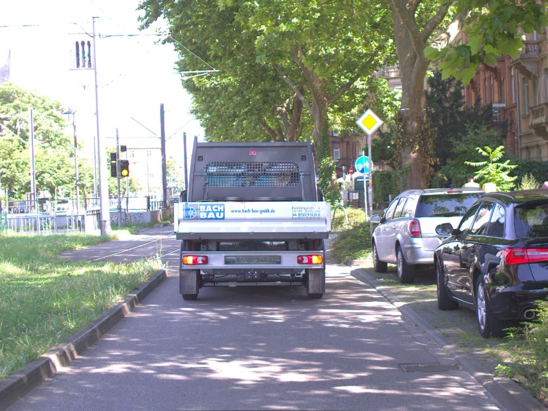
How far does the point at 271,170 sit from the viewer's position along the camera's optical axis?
1757 cm

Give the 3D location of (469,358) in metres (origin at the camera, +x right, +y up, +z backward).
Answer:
(1.82, -1.41, -10.97)

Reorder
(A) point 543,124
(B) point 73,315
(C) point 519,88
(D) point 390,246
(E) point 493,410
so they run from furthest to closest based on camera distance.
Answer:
(C) point 519,88 > (A) point 543,124 > (D) point 390,246 > (B) point 73,315 > (E) point 493,410

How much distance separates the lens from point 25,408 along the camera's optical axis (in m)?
8.47

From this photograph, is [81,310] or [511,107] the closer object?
[81,310]

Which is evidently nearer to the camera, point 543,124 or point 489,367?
point 489,367

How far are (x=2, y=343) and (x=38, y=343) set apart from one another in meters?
1.00

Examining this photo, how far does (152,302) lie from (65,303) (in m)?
1.56

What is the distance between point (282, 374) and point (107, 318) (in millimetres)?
4009

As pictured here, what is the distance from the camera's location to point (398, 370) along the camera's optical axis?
10386 mm

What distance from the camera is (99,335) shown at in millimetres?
11954

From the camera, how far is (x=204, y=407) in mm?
8521

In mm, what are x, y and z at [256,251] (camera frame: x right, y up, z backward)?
(-269, -688, -17612)

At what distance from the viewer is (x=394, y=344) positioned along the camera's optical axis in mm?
11975

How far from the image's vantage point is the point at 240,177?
690 inches

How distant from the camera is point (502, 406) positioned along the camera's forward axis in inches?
336

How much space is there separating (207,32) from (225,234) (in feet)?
102

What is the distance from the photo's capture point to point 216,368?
1036 centimetres

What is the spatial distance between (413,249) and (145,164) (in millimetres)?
34802

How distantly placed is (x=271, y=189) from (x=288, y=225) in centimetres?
244

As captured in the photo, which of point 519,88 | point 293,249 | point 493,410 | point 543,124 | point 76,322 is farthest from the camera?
point 519,88

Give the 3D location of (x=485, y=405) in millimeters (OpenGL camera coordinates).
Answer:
(1531, -1439, -8535)

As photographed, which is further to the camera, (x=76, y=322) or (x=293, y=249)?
(x=293, y=249)
